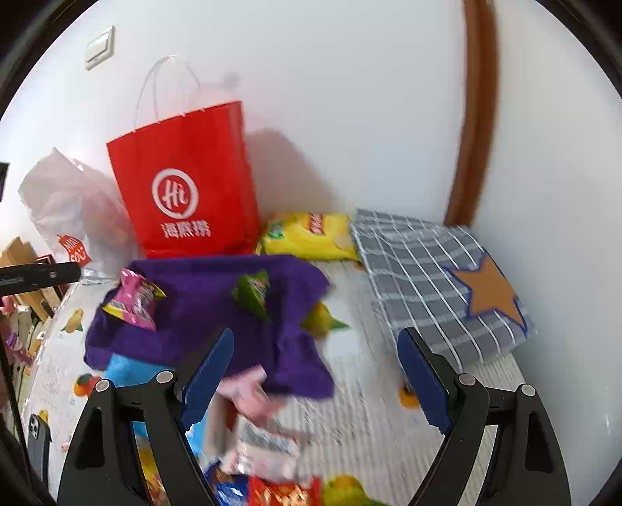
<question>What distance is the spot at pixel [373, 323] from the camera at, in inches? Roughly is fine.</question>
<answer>13 inches or so.</answer>
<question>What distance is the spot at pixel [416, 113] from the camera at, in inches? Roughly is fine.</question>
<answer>15 inches or so.</answer>
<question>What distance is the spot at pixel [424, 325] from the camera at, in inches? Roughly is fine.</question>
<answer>11 inches or so.</answer>
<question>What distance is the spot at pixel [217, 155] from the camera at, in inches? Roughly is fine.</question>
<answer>11 inches or so.</answer>
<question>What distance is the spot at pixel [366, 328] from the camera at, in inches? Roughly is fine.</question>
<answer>12 inches or so.</answer>
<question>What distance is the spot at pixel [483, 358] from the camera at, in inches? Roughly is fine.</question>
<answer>9 inches or so.</answer>
